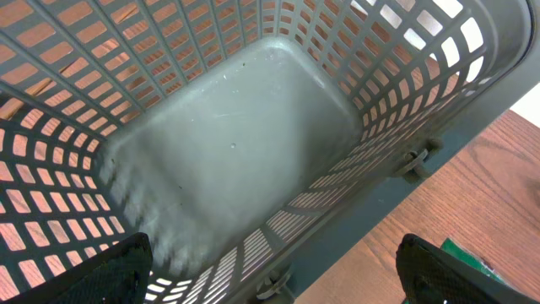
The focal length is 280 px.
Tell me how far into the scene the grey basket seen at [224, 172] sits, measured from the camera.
About 38.7 centimetres.
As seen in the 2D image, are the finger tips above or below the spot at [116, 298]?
In the 2D image, the finger tips are above the spot at [116, 298].
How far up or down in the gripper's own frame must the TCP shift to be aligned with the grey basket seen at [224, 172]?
The gripper should go 12.3 centimetres down.
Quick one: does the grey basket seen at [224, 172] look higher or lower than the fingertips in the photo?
In the photo, the grey basket seen at [224, 172] appears higher than the fingertips.
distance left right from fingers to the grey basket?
Estimate: 6.7 centimetres to the left.
